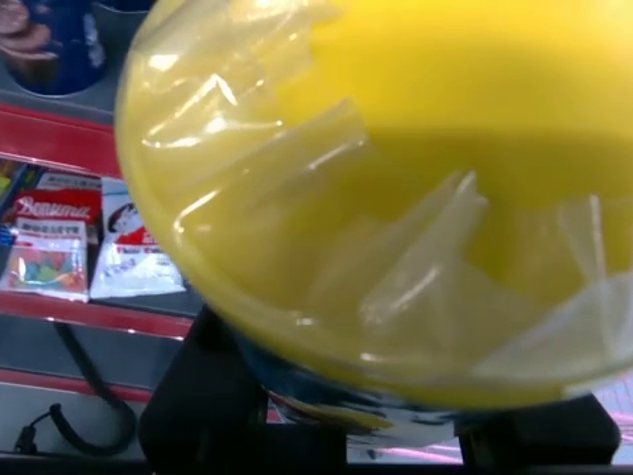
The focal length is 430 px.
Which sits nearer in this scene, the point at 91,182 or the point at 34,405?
the point at 91,182

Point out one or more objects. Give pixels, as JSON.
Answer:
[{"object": "held can", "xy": [423, 185]}]

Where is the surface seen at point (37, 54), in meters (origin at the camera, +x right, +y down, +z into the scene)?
(-0.174, -0.114, 0.270)

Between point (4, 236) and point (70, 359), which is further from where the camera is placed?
point (70, 359)

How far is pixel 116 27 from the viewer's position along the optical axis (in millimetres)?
353

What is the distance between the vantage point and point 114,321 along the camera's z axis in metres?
0.665

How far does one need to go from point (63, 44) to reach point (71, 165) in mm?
86

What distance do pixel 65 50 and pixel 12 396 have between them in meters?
0.991

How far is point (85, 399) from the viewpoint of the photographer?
3.246ft

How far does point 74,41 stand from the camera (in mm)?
277

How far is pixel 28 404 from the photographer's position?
0.972 m

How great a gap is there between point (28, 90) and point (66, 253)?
41.0 cm

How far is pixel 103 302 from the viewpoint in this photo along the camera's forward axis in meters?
0.650

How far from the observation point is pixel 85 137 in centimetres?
30.7

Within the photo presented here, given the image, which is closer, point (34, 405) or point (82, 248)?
point (82, 248)

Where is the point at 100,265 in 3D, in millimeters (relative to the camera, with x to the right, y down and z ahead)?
(-326, 43, 655)

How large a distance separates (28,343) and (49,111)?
0.861 meters

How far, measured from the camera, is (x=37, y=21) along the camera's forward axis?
253 millimetres
